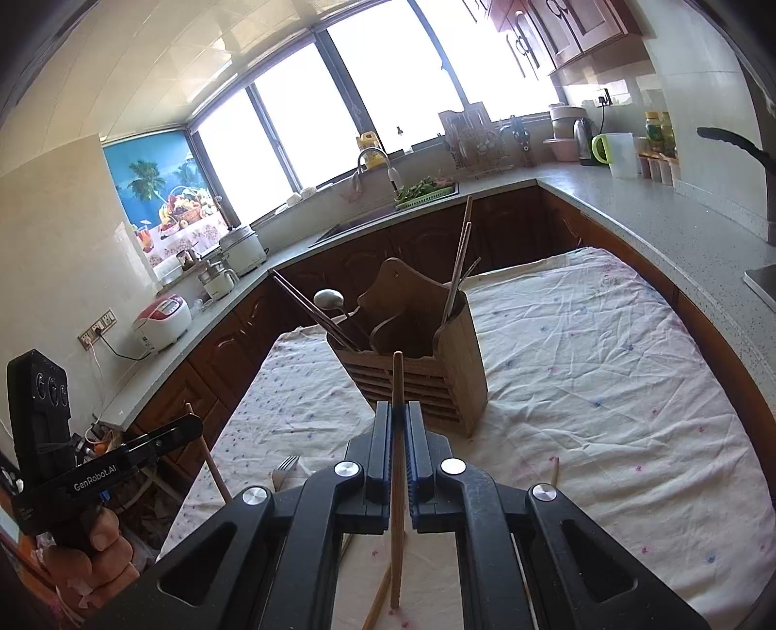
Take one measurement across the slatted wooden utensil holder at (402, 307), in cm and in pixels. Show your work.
True span ≈ 17.5 cm
Opposite edges: (350, 315), (486, 383)
Span in pixels = √((486 - 350)² + (383 - 315)²) = 152 px
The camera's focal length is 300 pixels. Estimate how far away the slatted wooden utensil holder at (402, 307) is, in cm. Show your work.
Depth = focal length · true span / span in pixels = 300 · 17.5 / 152 = 34.5 cm
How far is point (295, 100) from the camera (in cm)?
154.6
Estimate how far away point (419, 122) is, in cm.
153.0
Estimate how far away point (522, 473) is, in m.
0.242
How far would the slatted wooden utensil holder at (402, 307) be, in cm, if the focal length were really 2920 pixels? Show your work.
Depth = focal length · true span / span in pixels = 2920 · 17.5 / 152 = 336.2 cm
